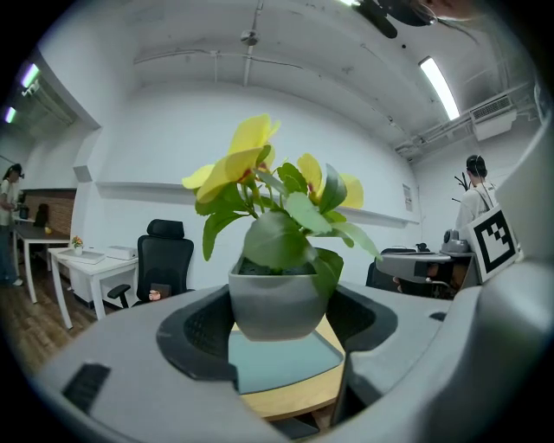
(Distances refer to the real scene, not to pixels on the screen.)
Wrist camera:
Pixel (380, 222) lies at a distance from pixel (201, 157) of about 2.7 meters.
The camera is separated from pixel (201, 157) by 1.1 meters.
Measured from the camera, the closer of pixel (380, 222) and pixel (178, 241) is pixel (178, 241).
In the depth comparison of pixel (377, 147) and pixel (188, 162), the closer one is pixel (188, 162).
